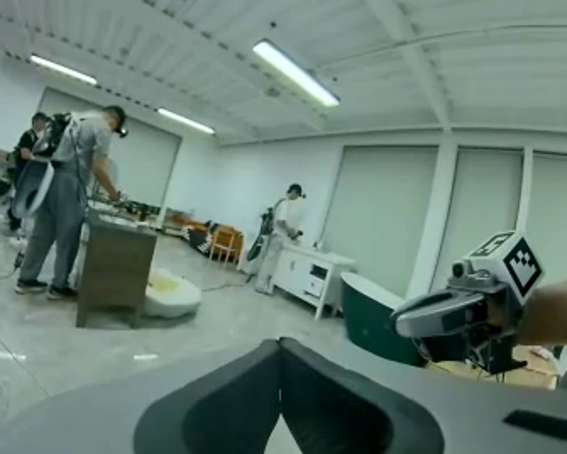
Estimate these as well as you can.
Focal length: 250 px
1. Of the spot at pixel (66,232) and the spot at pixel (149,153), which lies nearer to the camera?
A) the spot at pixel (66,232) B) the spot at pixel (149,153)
A
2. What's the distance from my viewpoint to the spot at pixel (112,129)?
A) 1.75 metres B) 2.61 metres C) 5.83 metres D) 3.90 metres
A
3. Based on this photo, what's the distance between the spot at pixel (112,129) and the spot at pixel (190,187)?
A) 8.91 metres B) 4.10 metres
B
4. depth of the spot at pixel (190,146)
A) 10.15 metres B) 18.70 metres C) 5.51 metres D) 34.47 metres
C
